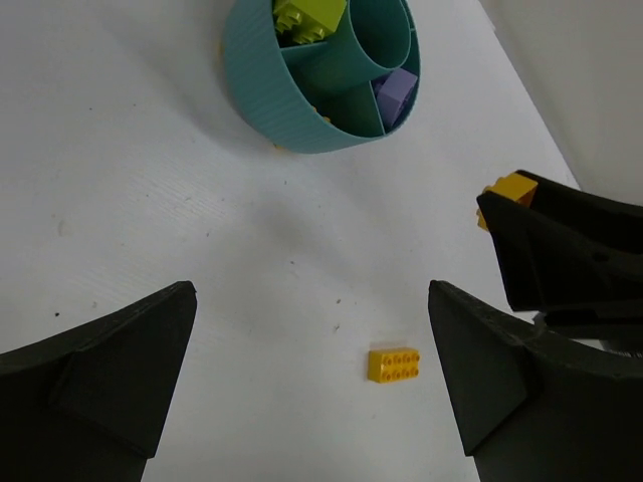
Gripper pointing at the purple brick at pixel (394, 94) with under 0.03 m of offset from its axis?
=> nope
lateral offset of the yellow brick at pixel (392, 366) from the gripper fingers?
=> 0.080 m right
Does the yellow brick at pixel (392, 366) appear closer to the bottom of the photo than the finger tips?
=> yep
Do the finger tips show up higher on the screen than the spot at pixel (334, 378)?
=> yep
